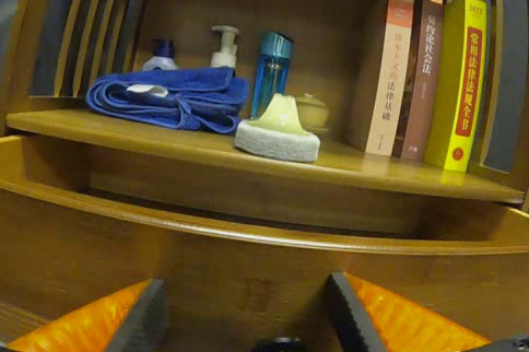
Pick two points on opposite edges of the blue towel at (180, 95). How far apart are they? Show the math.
True size ≈ 19.1 cm
Opposite edges: (92, 86), (244, 102)
Apparent size = sqrt((244 - 92)^2 + (102 - 86)^2) = 153 px
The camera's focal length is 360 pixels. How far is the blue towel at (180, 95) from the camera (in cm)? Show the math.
Distance from the camera = focal length * true size / apparent size = 360 * 19.1 / 153 = 44.9 cm
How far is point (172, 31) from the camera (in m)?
0.65
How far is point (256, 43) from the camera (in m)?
0.65
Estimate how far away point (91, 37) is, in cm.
45.1
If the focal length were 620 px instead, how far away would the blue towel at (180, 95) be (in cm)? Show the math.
Distance from the camera = focal length * true size / apparent size = 620 * 19.1 / 153 = 77.4 cm
